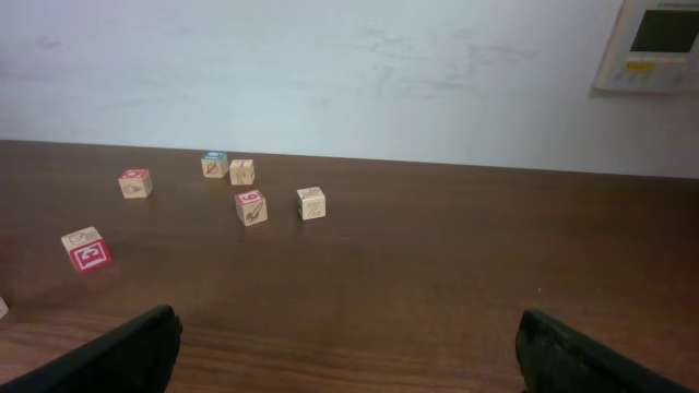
Question: Compared with 0.02 meters, is the pale wooden cube located at (311, 197) narrower?
Answer: no

Question: what move in the camera's directions, left/right, up/down and forward/back, gets the animal block located at (214, 159) to where the pale wooden cube located at (311, 197) is?
Answer: right by 0.158 meters, down by 0.056 meters and back by 0.095 meters

